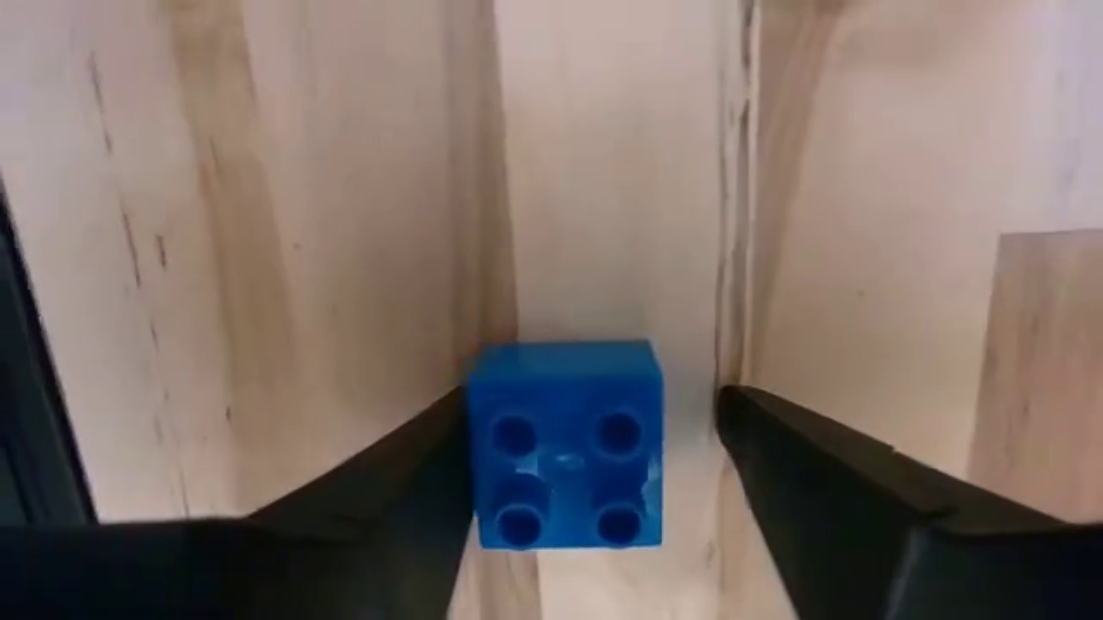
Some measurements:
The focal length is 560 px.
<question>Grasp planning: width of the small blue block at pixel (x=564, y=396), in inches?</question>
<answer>1.2</answer>
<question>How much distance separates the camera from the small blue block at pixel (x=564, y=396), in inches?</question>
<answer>3.4</answer>
